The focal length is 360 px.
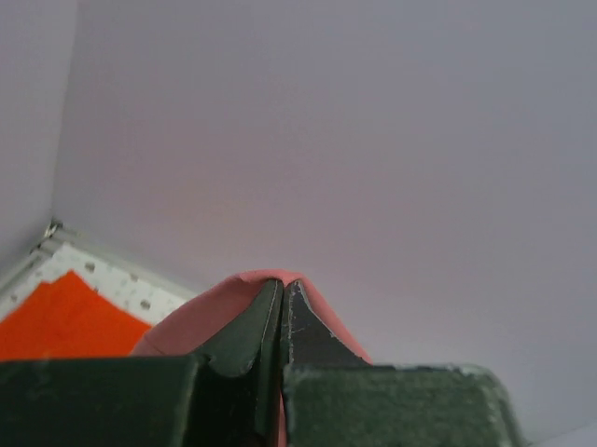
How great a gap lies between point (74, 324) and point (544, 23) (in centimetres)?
69.8

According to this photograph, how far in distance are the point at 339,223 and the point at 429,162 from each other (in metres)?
0.16

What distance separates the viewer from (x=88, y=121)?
0.53 meters

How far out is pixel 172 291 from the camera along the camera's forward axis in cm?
68.1

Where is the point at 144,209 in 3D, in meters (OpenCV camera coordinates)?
(-0.272, -0.030, 0.615)

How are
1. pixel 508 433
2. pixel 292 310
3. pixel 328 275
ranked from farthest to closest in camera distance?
pixel 328 275
pixel 292 310
pixel 508 433

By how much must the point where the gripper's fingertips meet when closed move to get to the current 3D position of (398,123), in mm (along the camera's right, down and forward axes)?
(130, -158, 319)

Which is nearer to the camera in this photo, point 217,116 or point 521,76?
point 521,76

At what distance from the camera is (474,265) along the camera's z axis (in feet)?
1.92

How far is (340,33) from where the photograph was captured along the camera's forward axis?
0.42 m

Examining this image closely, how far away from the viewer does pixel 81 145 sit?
1.833ft

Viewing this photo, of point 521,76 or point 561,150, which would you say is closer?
point 521,76

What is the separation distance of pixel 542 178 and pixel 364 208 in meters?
0.24

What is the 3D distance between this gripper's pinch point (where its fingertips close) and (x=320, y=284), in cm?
51.6

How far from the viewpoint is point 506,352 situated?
695 millimetres

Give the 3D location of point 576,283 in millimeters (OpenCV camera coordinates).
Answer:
(437, 92, 577)

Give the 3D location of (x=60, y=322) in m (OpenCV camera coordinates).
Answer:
(-0.346, 0.136, 0.509)

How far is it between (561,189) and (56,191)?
78.7 centimetres

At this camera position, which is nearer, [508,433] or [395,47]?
[508,433]

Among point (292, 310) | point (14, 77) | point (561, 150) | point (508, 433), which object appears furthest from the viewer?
point (561, 150)

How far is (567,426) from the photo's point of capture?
2.683 ft

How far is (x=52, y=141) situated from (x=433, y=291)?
65.7 cm

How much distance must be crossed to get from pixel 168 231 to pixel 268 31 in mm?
373

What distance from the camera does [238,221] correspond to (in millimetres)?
600

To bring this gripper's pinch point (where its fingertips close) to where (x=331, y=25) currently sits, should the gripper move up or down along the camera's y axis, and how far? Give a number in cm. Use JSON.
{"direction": "up", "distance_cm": 25.4}

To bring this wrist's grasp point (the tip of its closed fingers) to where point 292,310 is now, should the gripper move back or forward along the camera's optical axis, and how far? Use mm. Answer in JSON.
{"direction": "back", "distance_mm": 43}

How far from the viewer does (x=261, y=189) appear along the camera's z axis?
21.96 inches
